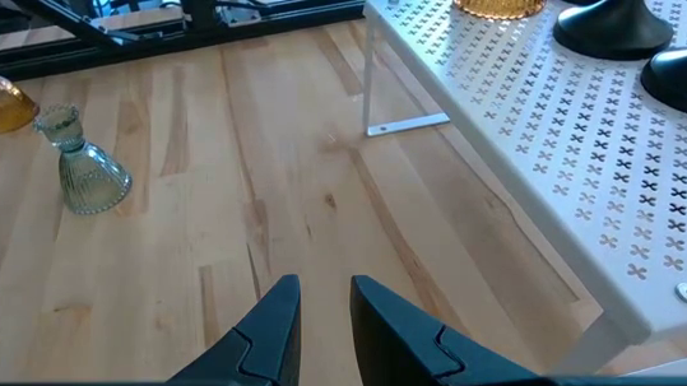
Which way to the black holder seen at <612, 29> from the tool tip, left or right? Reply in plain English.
To line up with the black holder seen at <612, 29>, the gripper must shift right.
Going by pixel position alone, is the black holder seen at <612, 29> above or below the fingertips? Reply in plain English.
In the camera image, the black holder seen at <612, 29> is above the fingertips.
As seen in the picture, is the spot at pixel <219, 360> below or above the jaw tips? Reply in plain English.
In the picture, the spot at pixel <219, 360> is below the jaw tips.
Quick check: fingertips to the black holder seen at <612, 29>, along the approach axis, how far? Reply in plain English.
Projected onto the approach axis, the distance from the fingertips to the black holder seen at <612, 29> comes to 19.9 cm.
